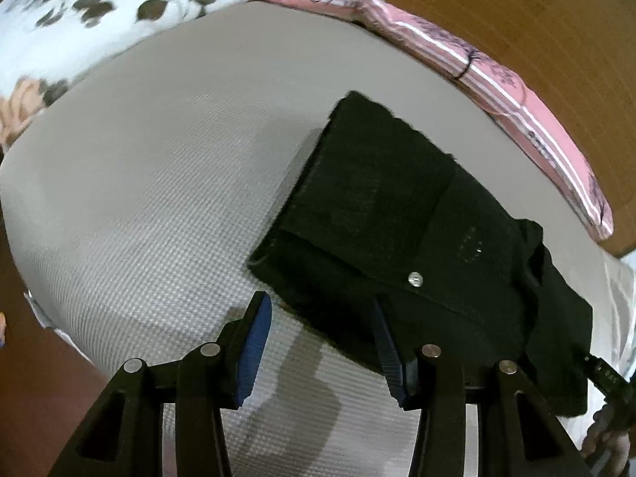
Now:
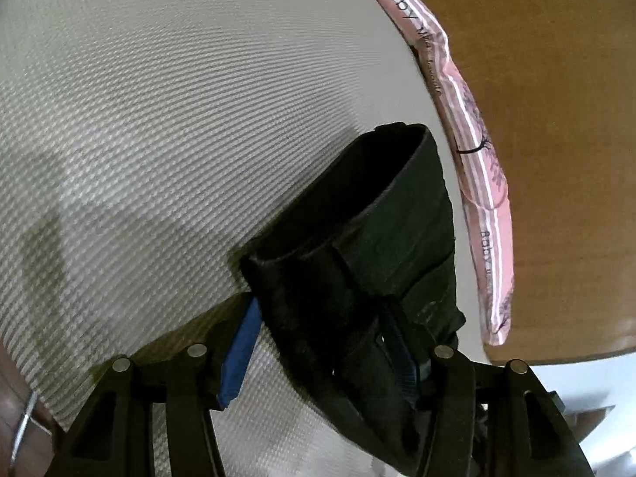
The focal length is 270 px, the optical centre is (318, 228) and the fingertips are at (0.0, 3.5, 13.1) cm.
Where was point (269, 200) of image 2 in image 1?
[259, 221]
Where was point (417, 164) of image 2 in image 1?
[344, 126]
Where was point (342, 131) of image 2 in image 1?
[305, 137]
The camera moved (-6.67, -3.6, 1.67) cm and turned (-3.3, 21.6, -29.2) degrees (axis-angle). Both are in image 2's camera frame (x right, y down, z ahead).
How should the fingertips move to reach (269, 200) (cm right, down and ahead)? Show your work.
In image 1: (259, 221)
Lens distortion: small
Without the rotation = (259, 221) rotated by (3.3, -21.6, 29.2) degrees = (159, 142)
Disparity in x = 159 - 269 = -110 px
Pixels from centre = 159 - 318 = -159 px
Depth = (focal length · move right - pixels from centre · move ahead) / disparity = (270 · (-6.67) - (-159) · 1.67) / (-110) = (-1800.9 - (-265.53)) / (-110) = -1535.37 / (-110) = 14.0 cm
Right of the camera = (x - centre x) · depth / focal length = (269 - 318) · 14.0 / 270 = -2.5 cm
Down from the camera = (y - centre y) · depth / focal length = (200 - 228) · 14.0 / 270 = -1.5 cm
Offset = (right, down, depth) - fingertips = (-2.5, -1.5, 14.0) - (0.0, 3.5, 13.1) = (-2.5, -5.0, 0.9) cm
Between the fingers? no
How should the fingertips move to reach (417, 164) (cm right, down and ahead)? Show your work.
In image 1: (344, 126)
Lens distortion: small
Without the rotation = (344, 126) rotated by (3.3, -21.6, 29.2) degrees = (297, 109)
Disparity in x = 297 - 417 = -120 px
Pixels from centre = 297 - 318 = -21 px
Depth = (focal length · move right - pixels from centre · move ahead) / disparity = (270 · (-6.67) - (-21) · 1.67) / (-120) = (-1800.9 - (-35.07)) / (-120) = -1765.83 / (-120) = 14.7 cm
Right of the camera ≈ 5.8 cm
Down from the camera ≈ -3.8 cm
Offset = (right, down, depth) - fingertips = (5.8, -3.8, 14.7) - (0.0, 3.5, 13.1) = (5.8, -7.3, 1.6) cm
Between the fingers? no
